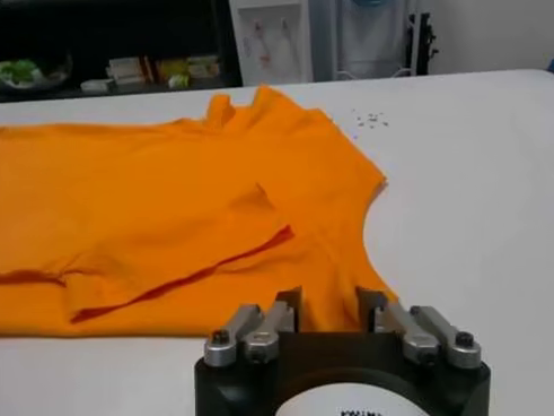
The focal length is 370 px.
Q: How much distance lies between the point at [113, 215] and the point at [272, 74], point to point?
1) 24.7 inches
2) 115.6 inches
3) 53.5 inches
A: 3
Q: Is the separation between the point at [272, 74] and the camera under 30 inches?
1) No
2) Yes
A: 1
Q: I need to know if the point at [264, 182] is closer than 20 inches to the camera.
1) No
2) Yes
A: 2
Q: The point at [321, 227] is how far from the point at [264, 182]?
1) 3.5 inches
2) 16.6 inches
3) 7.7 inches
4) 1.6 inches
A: 1
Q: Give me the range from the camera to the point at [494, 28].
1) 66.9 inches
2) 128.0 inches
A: 1
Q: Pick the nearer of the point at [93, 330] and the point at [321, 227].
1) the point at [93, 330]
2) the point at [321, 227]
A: 1
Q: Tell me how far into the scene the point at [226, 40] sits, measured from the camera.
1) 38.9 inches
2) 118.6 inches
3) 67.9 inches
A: 3
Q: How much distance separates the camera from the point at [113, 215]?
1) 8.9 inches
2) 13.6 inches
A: 2
